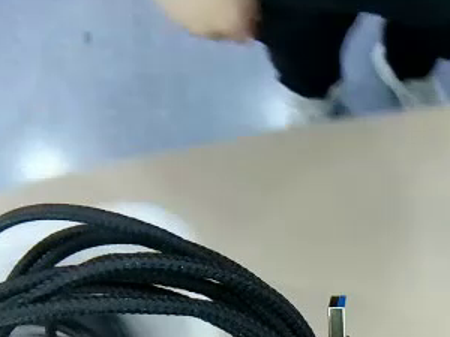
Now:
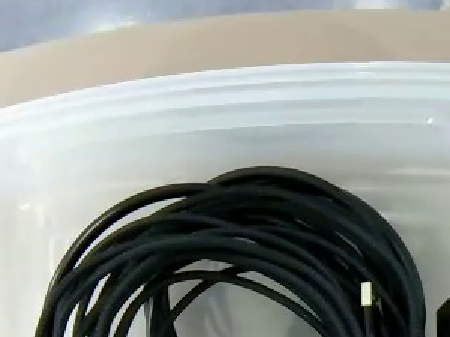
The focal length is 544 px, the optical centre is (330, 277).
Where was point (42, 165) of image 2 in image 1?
out of view
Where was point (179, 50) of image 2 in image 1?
out of view
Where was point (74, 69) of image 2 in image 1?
out of view
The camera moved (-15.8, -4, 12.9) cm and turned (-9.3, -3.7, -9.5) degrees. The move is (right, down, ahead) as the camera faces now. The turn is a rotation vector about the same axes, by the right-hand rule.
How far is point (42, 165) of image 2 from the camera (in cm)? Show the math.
In image 1: out of view, so can't triangulate
Depth: about 24.5 cm
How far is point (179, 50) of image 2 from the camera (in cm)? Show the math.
In image 1: out of view, so can't triangulate
Depth: about 28.1 cm
